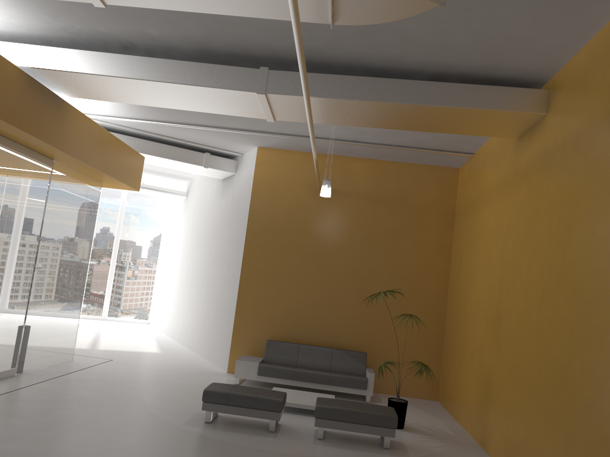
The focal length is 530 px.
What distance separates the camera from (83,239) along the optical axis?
9.41 metres

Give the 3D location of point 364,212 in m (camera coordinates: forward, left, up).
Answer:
(10.41, -1.18, 0.31)

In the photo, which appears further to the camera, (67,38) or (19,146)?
(19,146)

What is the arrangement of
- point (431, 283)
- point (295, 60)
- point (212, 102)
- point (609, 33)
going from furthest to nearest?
point (431, 283)
point (212, 102)
point (295, 60)
point (609, 33)

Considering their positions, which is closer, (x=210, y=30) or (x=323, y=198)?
(x=210, y=30)

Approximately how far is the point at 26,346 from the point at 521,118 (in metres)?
7.65

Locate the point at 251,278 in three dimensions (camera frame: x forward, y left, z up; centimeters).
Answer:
(1037, 105, -99)

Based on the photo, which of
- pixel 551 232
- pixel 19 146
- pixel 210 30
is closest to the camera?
pixel 551 232

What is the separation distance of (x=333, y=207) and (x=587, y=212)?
604 cm

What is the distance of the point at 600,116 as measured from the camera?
4.71 m

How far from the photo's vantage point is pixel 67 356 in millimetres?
9294

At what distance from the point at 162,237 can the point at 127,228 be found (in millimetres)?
1161

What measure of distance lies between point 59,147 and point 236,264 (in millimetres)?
4296

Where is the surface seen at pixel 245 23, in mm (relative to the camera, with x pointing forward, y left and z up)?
(5613, 636, 2180)

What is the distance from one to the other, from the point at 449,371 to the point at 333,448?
3874 mm

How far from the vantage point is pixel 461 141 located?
28.5 ft

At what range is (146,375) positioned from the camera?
899 centimetres

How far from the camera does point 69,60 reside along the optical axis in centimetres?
641

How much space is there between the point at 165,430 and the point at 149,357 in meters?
5.12

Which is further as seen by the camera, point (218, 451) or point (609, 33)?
point (218, 451)

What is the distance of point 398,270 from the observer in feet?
33.6

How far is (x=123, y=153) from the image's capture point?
9.47 meters

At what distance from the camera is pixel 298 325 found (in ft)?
33.5
